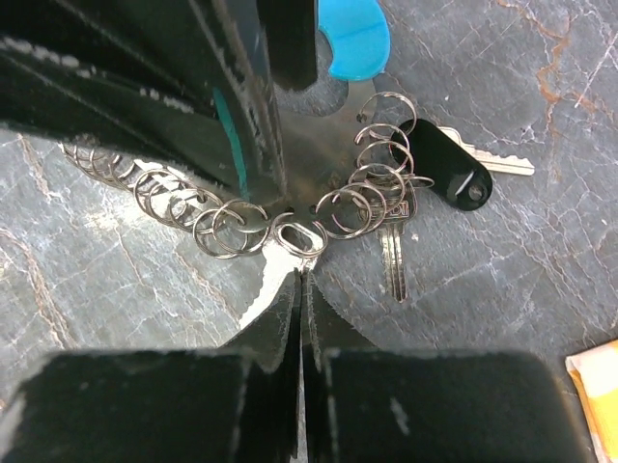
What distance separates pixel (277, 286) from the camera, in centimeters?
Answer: Close to 15.8 cm.
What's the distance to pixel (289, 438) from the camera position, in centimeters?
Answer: Depth: 6.6 cm.
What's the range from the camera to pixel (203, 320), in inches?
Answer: About 6.2 in.
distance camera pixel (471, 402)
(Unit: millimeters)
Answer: I'd say 31 mm.
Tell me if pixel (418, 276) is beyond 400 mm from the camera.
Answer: No
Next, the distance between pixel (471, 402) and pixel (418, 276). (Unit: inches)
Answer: My estimate is 5.2 in.
